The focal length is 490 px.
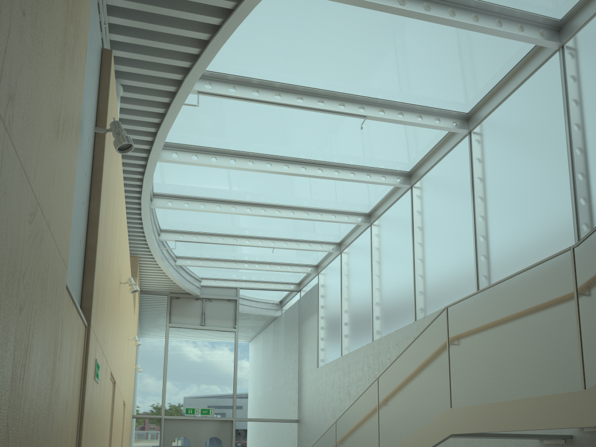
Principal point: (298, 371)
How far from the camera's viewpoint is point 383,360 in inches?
376

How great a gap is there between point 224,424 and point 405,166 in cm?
851

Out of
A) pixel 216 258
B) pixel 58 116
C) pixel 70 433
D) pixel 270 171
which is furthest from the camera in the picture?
pixel 216 258

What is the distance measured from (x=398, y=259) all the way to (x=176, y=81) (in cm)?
502

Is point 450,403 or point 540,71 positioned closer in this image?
point 450,403

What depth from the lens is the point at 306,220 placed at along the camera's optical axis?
1018 centimetres

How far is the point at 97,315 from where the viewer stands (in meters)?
3.62

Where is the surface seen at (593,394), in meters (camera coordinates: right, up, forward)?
(1.91, -0.15, 3.19)

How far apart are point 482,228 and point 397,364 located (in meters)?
2.65

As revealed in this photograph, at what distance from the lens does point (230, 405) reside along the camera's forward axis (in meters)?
14.2

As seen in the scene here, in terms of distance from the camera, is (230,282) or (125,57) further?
(230,282)

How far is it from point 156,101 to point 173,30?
126 centimetres

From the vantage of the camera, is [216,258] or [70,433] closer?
[70,433]

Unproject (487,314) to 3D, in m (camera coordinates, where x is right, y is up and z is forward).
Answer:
(1.64, 0.50, 4.28)

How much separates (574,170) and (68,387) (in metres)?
5.59

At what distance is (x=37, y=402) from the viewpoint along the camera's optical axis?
71.9 inches

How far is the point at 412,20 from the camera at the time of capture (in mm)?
5503

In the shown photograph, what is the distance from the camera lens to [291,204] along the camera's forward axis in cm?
994

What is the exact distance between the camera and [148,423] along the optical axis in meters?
13.5

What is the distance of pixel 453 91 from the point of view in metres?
6.74

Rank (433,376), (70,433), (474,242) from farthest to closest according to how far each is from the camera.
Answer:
(474,242), (433,376), (70,433)

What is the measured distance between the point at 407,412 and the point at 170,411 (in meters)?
9.54

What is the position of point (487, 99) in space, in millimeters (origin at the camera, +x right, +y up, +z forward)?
(2650, 3808, 6916)
